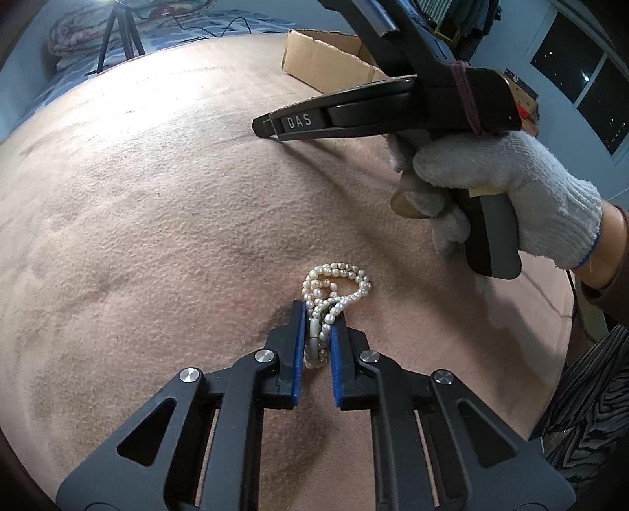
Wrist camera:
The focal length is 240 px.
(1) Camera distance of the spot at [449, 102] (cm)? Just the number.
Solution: 6.7
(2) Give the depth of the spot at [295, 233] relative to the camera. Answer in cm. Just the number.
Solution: 14.4
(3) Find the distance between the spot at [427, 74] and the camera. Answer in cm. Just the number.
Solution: 6.6
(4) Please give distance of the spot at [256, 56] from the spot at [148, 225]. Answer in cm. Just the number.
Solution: 33.7
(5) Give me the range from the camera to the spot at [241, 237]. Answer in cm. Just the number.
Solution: 13.5
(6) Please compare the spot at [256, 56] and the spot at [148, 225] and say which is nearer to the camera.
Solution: spot at [148, 225]
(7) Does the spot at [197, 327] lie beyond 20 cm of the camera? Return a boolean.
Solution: False
